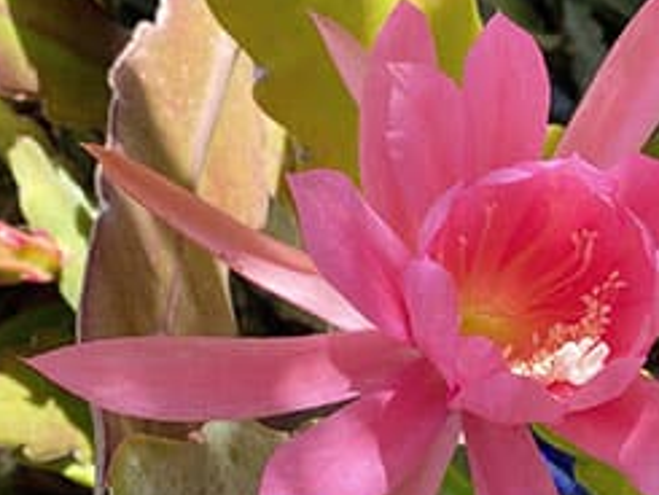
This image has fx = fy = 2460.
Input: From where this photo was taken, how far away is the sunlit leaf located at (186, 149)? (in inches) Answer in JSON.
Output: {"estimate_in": 22}
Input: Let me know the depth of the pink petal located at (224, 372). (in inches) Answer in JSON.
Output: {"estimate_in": 19}
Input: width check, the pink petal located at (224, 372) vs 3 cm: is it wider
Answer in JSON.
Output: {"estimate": false}
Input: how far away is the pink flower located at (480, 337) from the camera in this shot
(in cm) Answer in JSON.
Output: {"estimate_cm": 46}
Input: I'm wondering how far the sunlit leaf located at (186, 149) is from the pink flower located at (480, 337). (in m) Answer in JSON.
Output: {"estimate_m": 0.12}
